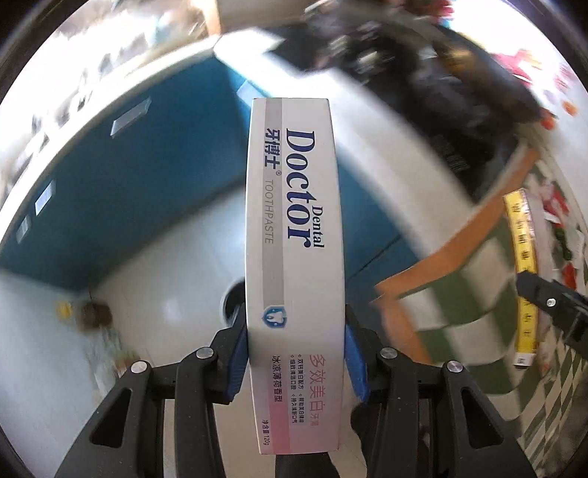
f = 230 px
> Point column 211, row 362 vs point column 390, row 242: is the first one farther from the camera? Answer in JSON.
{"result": false}
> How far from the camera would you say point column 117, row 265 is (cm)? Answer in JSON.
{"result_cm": 100.6}
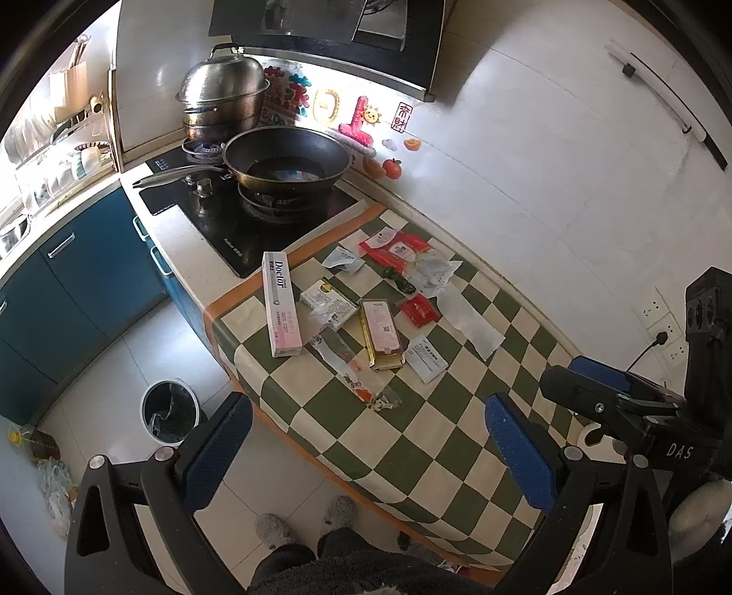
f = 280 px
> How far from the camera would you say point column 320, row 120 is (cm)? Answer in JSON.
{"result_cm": 70.8}
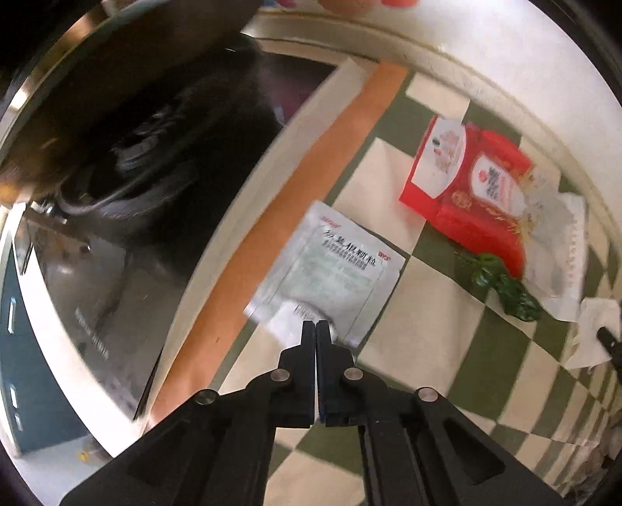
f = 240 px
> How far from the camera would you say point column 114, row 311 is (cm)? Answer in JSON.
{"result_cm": 16.4}
